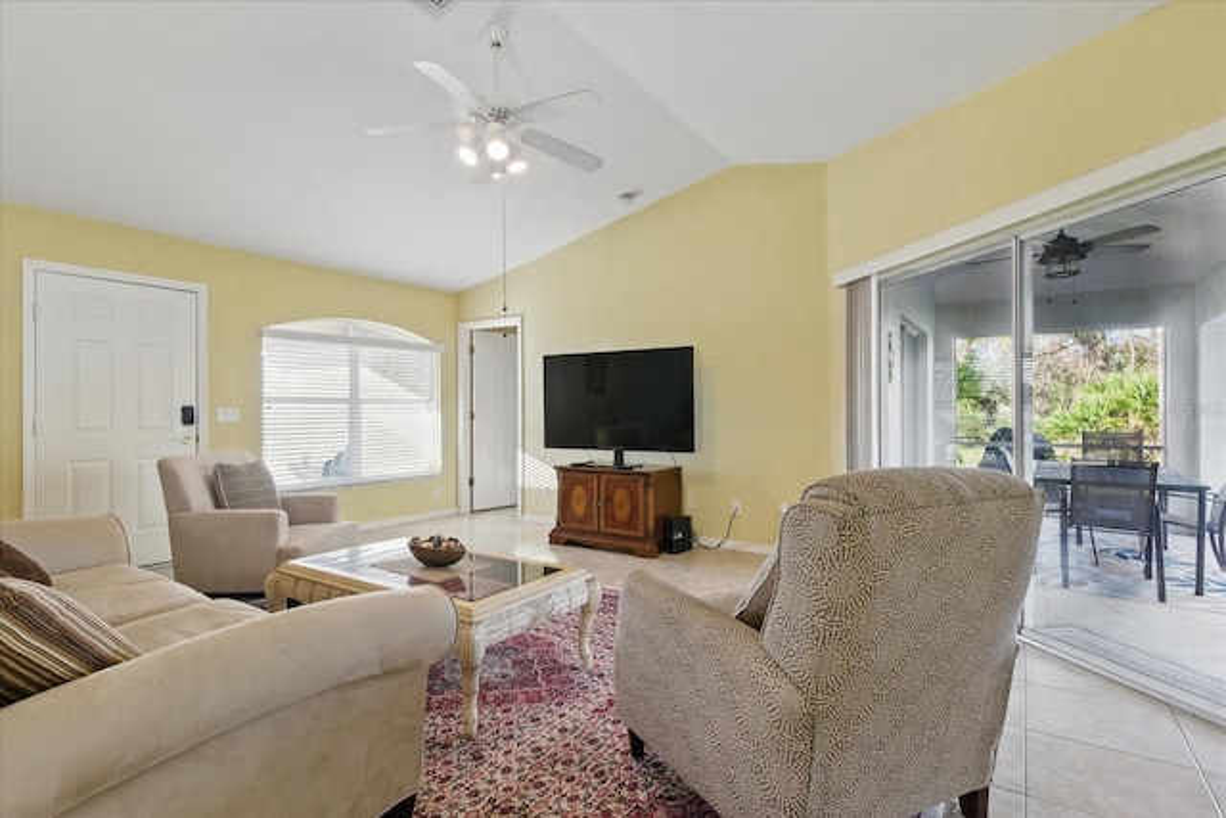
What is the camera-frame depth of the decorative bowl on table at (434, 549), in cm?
258.0
